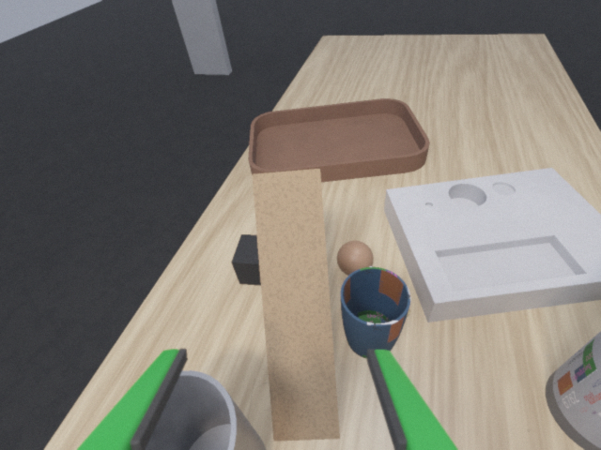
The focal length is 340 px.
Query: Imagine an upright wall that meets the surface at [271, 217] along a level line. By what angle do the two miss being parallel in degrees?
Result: 43°
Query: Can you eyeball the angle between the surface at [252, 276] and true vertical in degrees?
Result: 0°
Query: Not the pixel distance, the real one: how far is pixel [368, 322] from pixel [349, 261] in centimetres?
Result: 6.3 centimeters
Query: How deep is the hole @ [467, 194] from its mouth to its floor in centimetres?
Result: 2.4 centimeters
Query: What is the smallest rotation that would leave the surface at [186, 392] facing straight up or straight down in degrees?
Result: 90°
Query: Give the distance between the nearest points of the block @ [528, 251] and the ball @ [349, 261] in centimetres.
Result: 3.7 centimeters
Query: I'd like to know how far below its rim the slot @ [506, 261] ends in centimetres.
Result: 1.2 centimeters
